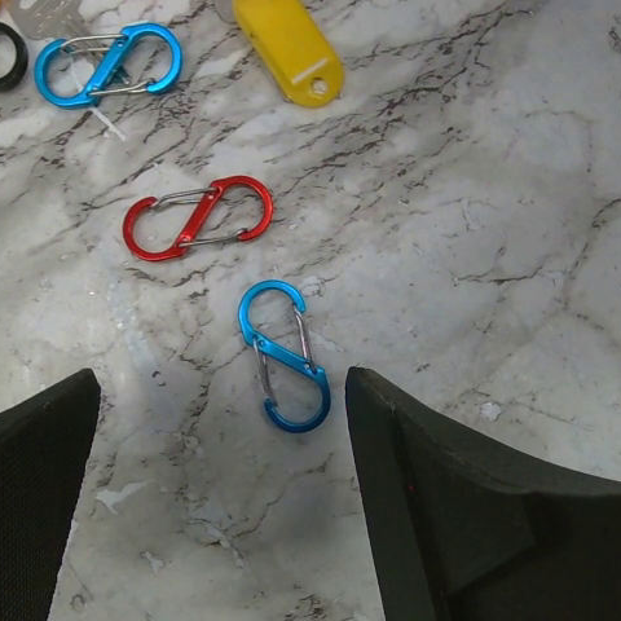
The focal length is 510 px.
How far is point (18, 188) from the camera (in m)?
0.177
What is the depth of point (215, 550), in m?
0.173
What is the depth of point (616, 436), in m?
0.168
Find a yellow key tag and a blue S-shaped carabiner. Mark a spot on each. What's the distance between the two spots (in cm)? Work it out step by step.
Yellow key tag: at (303, 64), depth ≈ 16.9 cm
Blue S-shaped carabiner: at (303, 362), depth ≈ 16.7 cm
Difference across the image ≈ 10.0 cm
Depth difference = 16.9 - 16.7 = 0.2 cm
Total distance = √(difference across the image² + depth difference²) = √(10.0² + 0.2²) = 10.0 cm
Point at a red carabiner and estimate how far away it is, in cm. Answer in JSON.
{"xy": [220, 186], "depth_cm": 16.8}
